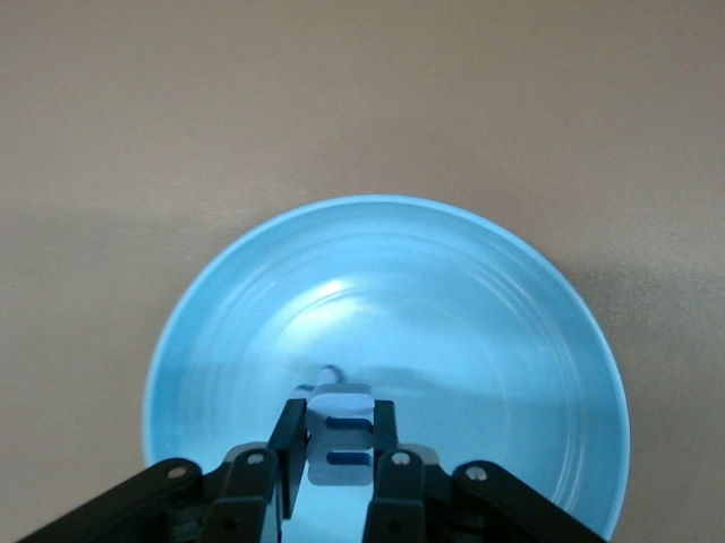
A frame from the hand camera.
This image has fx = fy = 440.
[request] depth from camera for the surface at (509, 66)
Answer in centimetres.
[reply] 19.4 cm.
[request] What is the distance between the camera and the surface at (164, 118) (centimetres)?
[reply] 20.9 cm.
[request] Quick one: depth of the surface at (56, 196) (centimetres)?
[reply] 21.5 cm.
[request] Please tell me the depth of the surface at (597, 230) as seen from the camera. Answer in centimetres.
[reply] 19.3 cm.
[request] the surface at (510, 489) vs the surface at (95, 158), which is further away
[reply] The surface at (95, 158).
[request] Distance of the surface at (95, 158) relative to the surface at (509, 66) (centimetres)?
[reply] 20.0 cm.
[request] The surface at (135, 513) — depth (centimetres)?
[reply] 9.5 cm.
